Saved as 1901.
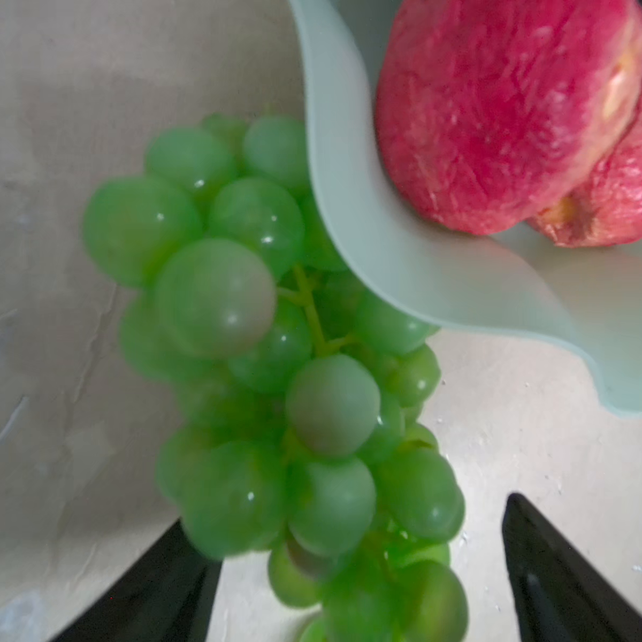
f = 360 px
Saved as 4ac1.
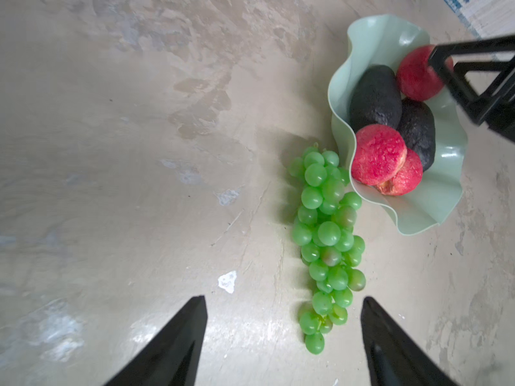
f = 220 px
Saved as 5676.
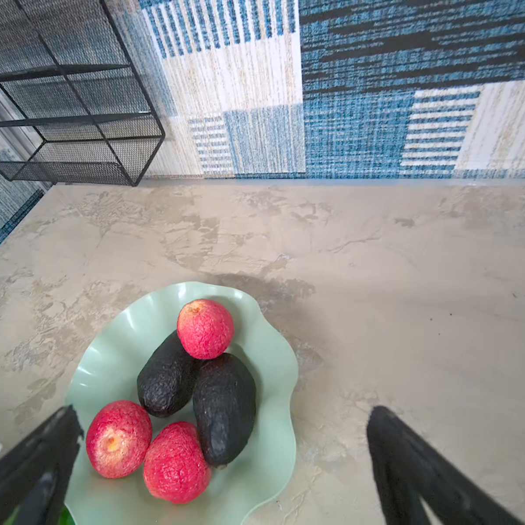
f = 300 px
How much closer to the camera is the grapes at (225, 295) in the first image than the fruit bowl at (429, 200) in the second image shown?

0.22 meters

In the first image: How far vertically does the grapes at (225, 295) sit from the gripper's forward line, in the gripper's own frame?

up 0.06 meters

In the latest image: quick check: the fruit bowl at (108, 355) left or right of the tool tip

left

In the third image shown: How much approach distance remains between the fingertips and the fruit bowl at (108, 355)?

0.19 meters

